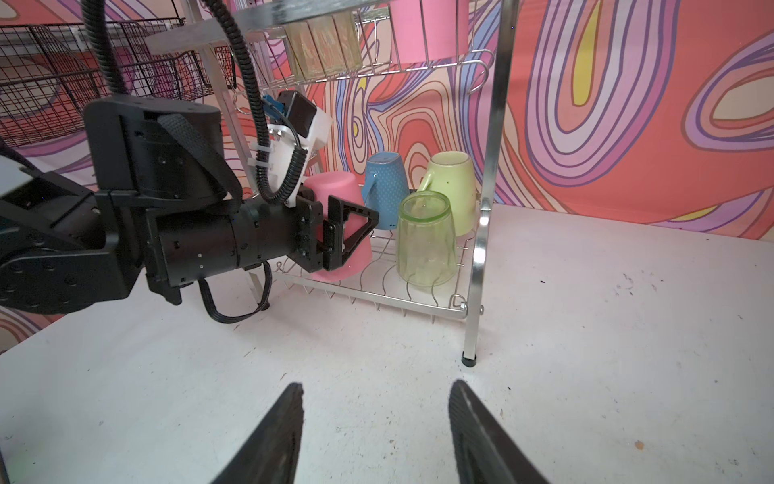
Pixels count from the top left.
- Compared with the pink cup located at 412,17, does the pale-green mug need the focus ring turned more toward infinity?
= yes
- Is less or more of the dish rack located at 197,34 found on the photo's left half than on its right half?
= more
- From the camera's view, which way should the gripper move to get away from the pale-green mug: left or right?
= left
